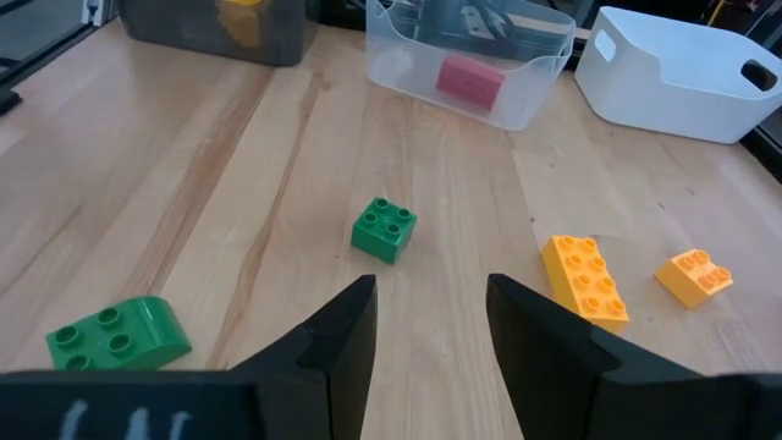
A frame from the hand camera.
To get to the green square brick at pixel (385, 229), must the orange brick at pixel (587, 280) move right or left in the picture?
left
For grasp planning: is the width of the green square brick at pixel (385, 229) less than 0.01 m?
no
